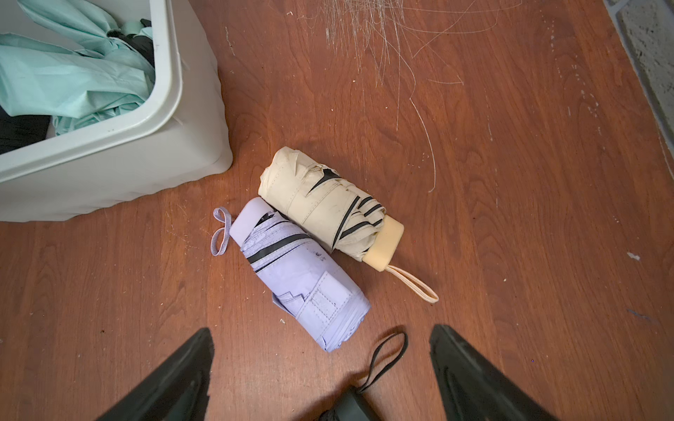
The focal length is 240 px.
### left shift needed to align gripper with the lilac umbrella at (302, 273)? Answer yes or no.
Yes

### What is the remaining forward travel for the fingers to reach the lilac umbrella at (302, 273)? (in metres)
0.110 metres.

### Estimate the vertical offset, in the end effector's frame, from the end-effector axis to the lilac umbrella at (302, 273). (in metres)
You'd move 0.063 metres down.

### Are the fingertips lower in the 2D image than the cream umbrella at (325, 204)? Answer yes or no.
Yes.

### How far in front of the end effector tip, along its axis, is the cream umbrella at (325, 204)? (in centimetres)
Roughly 14.7 centimetres ahead of the tips.

